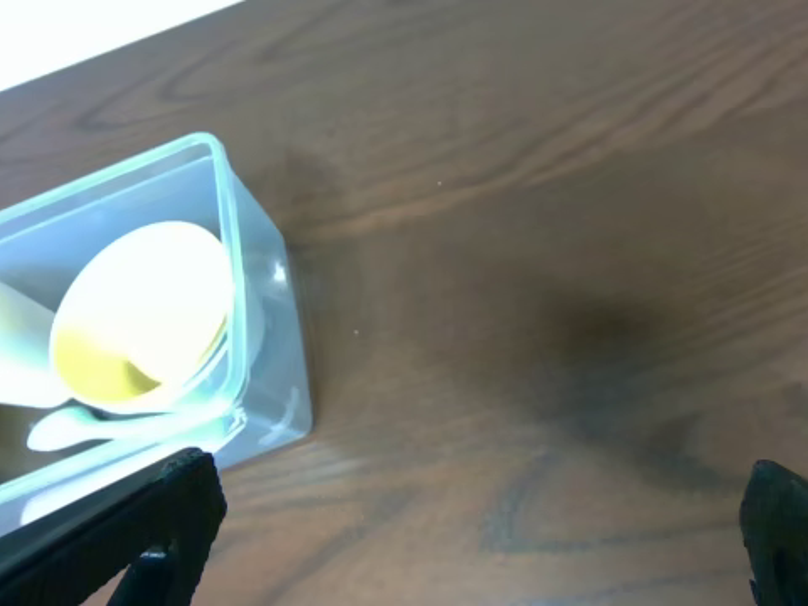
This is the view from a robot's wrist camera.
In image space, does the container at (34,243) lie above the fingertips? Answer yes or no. Yes.
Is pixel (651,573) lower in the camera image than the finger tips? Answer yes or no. Yes.
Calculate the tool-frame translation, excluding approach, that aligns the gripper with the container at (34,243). Left: 28.5 centimetres; down: 4.0 centimetres.
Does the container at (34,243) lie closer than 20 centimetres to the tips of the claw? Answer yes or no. No.
